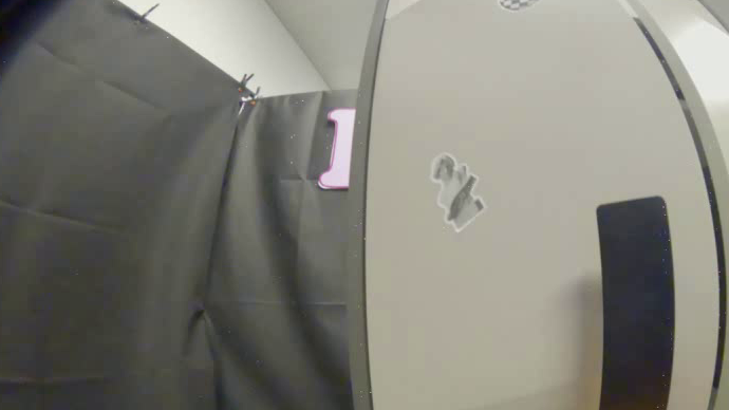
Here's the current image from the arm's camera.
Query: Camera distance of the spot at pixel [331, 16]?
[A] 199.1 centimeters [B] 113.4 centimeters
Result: A
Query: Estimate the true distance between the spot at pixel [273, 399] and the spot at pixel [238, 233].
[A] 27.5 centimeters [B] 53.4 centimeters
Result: B
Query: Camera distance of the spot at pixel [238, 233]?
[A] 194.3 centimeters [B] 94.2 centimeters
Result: B
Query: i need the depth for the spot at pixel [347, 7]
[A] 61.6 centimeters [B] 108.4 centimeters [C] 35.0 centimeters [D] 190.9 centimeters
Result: D
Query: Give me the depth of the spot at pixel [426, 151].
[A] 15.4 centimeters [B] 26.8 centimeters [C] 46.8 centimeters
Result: B
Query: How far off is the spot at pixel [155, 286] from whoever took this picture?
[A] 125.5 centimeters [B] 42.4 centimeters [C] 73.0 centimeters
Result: C
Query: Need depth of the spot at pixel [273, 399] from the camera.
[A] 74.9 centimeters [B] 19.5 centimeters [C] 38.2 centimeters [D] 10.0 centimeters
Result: A
